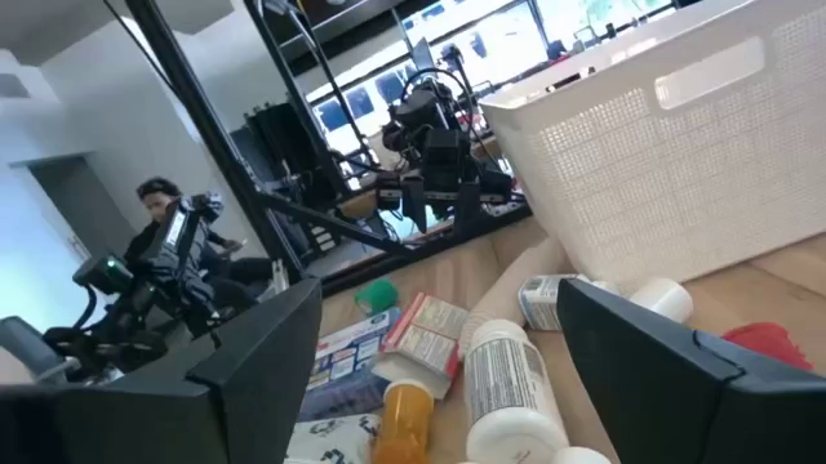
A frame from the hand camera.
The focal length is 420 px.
how far is the white pill bottle located at (518, 436) away from the gripper tips
In millimeters, please. Tell me briefly. Roughly 175 mm.
